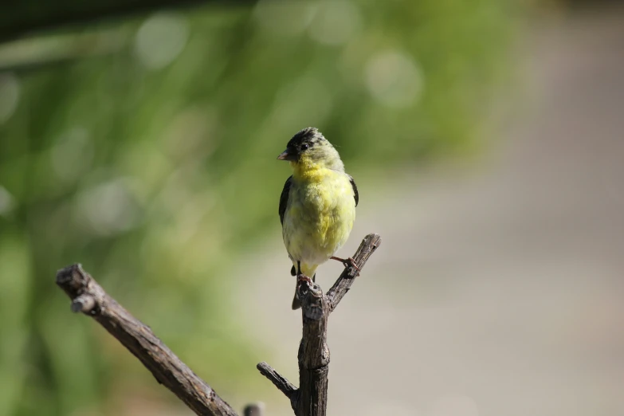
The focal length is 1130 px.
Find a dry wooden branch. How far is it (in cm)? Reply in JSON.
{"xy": [317, 336], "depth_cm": 55.2}
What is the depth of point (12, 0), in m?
0.720
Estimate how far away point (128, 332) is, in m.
0.487
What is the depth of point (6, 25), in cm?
71.2
